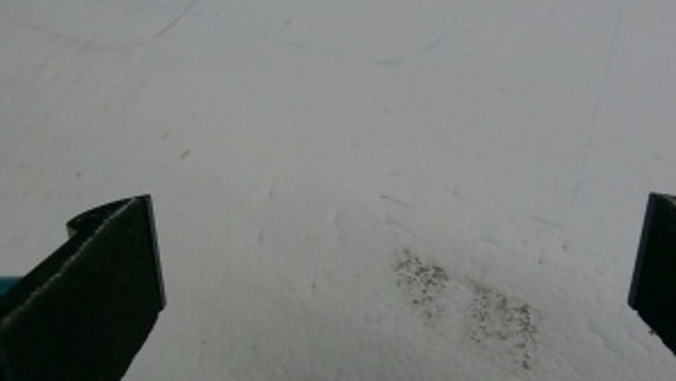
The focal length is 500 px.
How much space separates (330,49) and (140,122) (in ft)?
0.303

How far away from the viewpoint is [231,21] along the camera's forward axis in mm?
250

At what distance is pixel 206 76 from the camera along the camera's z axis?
0.231 metres

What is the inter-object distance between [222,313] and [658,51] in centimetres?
21.8

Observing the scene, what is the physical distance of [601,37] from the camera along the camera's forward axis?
0.748 feet

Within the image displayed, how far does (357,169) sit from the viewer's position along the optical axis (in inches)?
7.73

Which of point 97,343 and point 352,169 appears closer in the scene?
point 97,343

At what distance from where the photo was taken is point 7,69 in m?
0.243

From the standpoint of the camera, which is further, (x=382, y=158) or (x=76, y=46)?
(x=76, y=46)

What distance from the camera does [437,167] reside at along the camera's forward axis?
0.637 ft

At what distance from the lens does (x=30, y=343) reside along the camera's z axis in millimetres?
59

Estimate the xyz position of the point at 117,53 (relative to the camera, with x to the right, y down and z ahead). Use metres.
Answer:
(-0.108, -0.067, 0.243)

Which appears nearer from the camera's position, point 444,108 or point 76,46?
point 444,108

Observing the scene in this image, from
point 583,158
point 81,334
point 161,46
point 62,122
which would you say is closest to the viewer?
point 81,334

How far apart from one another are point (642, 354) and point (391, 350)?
0.078 m

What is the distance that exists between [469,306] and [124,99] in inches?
6.85

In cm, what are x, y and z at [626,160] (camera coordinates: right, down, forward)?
(11.2, -1.2, 19.0)

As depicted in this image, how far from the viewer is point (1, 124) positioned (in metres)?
0.223

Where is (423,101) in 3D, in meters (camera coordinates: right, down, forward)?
(0.037, -0.038, 0.213)

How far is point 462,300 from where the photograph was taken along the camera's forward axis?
165mm

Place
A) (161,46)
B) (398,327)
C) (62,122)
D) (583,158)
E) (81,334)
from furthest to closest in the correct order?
1. (161,46)
2. (62,122)
3. (583,158)
4. (398,327)
5. (81,334)

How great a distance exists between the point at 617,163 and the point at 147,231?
0.176 meters

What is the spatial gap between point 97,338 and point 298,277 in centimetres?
10.3
